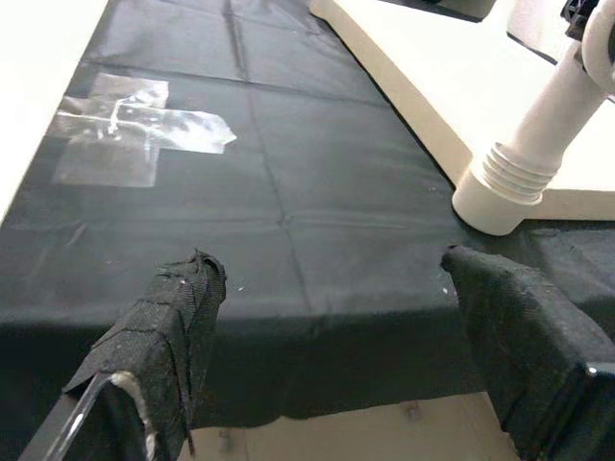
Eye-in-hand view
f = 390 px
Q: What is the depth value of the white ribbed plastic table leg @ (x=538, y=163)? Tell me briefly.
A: It's about 27 centimetres away.
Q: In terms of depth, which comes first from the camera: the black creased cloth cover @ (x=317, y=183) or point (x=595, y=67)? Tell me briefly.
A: Point (x=595, y=67) is closest.
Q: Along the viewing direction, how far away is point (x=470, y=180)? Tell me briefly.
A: About 30 centimetres.
